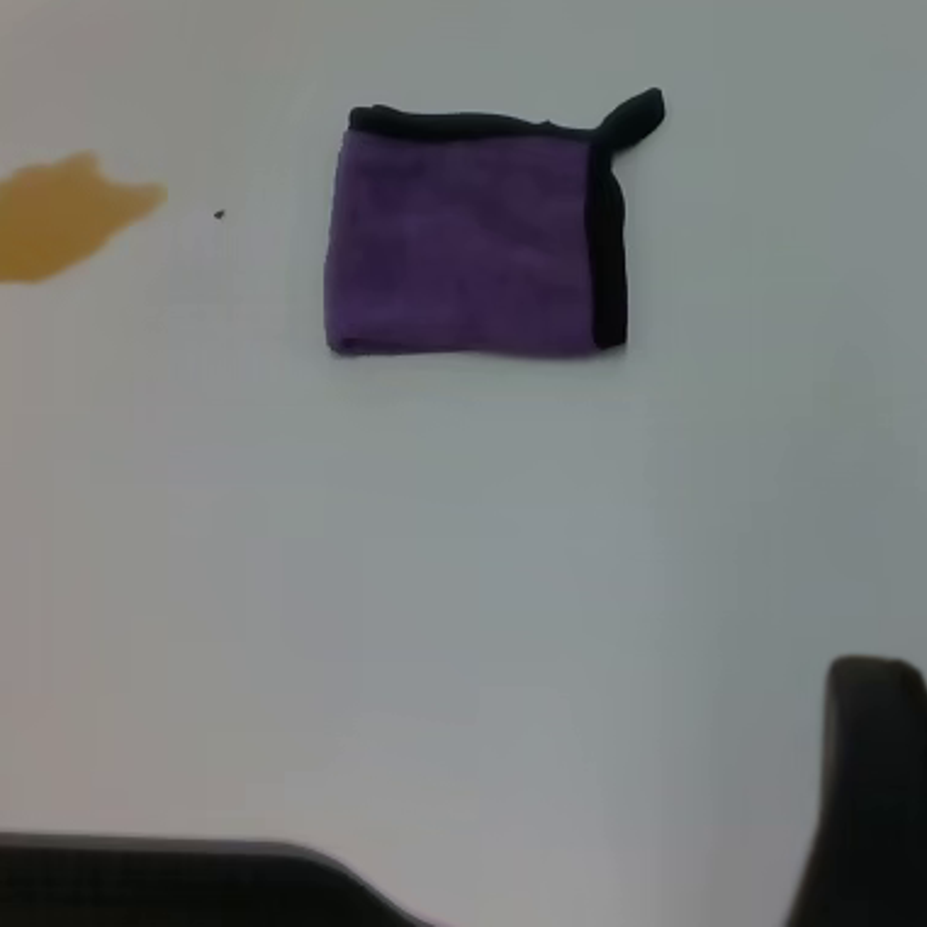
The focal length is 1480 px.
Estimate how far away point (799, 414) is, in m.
0.540
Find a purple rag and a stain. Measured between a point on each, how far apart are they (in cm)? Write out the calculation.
Purple rag: at (475, 239), depth: about 57.0 cm
Stain: at (47, 215), depth: about 58.9 cm
Difference across the image: about 17.1 cm
Depth difference = 58.9 - 57.0 = 1.9 cm
Straight-line distance = sqrt(difference across the image^2 + depth difference^2) = sqrt(17.1^2 + 1.9^2) = 17.2 cm
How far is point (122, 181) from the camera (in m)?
0.599
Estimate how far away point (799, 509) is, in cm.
51.9
